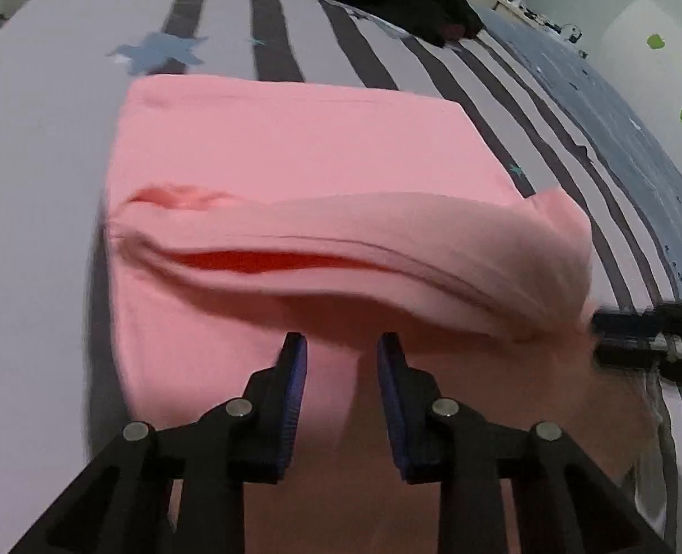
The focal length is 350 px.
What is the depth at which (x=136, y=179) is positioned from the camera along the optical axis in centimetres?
16.4

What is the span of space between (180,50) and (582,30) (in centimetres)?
194.8

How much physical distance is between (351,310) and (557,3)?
2.227 m

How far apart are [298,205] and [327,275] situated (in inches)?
1.32

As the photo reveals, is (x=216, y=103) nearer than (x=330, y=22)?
Yes

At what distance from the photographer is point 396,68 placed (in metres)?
0.329

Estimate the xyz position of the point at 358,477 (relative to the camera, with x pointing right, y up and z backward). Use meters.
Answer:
(0.007, -0.081, -0.123)

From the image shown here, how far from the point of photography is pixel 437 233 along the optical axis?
0.455ft

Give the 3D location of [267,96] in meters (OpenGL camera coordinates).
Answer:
(-0.054, 0.131, -0.223)

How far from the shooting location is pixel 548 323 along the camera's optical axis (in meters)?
0.156

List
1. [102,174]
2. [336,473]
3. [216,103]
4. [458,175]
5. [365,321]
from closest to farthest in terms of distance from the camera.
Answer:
[336,473] < [365,321] < [102,174] < [216,103] < [458,175]

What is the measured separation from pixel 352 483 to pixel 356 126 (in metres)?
0.225

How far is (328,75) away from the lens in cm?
27.9

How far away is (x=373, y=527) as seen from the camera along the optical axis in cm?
11.3

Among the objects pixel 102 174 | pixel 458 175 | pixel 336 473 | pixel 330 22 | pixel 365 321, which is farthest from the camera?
pixel 330 22

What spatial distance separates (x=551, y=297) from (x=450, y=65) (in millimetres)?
380

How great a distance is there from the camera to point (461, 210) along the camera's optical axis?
148 millimetres

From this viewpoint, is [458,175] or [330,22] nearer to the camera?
[458,175]

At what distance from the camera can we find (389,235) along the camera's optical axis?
0.443 ft

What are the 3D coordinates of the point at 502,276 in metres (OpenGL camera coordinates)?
(0.070, -0.001, -0.139)

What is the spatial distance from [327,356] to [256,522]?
0.075 m

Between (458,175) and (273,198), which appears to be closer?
(273,198)

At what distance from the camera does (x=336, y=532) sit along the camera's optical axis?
109 millimetres
